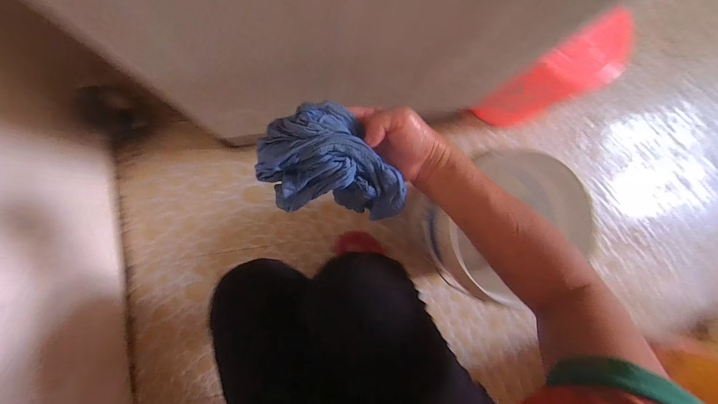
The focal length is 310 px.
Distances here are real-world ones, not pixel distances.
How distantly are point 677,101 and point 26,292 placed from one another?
1.505 m

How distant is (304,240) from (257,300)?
220mm

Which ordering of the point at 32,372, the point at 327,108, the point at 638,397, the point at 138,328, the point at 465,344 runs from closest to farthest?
the point at 638,397
the point at 327,108
the point at 32,372
the point at 138,328
the point at 465,344

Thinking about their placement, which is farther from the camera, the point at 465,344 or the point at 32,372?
the point at 465,344

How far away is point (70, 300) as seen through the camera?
488 millimetres

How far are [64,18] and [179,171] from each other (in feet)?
1.214

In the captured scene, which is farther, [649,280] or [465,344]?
[649,280]

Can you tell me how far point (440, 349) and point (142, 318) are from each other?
0.620 meters

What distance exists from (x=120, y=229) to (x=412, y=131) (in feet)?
2.157

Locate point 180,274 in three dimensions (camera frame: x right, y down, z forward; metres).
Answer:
(-0.382, 0.154, 0.654)

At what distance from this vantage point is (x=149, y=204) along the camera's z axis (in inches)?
25.58

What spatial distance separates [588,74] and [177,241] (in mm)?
910

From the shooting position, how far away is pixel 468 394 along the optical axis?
1.204 feet

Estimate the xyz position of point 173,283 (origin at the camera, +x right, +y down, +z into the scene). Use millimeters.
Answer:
(-394, 173, 652)

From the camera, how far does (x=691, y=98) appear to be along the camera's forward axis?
861 mm

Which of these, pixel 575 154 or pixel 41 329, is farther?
pixel 575 154

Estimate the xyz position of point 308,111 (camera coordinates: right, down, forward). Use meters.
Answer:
(-0.047, -0.084, 0.285)

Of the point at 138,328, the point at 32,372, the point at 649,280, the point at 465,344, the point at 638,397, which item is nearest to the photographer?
the point at 638,397

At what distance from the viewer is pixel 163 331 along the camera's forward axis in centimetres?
64.9

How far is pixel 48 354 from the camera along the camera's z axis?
17.63 inches

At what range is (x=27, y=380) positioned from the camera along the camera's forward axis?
41.5 cm

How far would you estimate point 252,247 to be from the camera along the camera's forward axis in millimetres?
682

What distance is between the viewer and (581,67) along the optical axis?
23.70 inches
